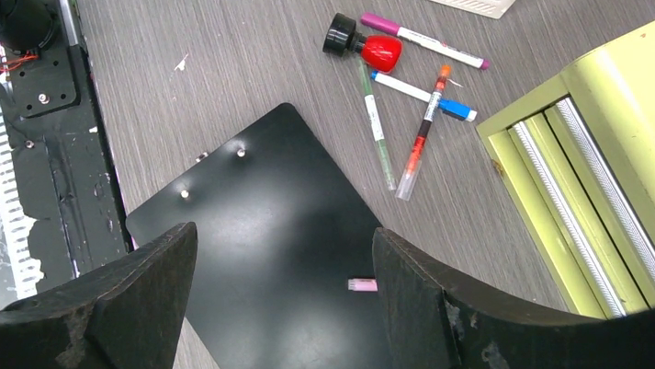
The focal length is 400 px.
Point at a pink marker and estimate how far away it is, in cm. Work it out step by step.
Location: (372, 20)
Endpoints: (361, 16), (489, 65)
Apparent size = √((489 − 361)² + (65 − 16)²) = 137 px
Real size ≈ 14.4 cm
Distance from the camera = focal length × real size ÷ apparent size = 400 × 14.4 ÷ 137 = 42.0 cm
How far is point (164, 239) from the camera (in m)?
0.125
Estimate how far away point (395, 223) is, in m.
0.407
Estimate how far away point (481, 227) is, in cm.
40.2
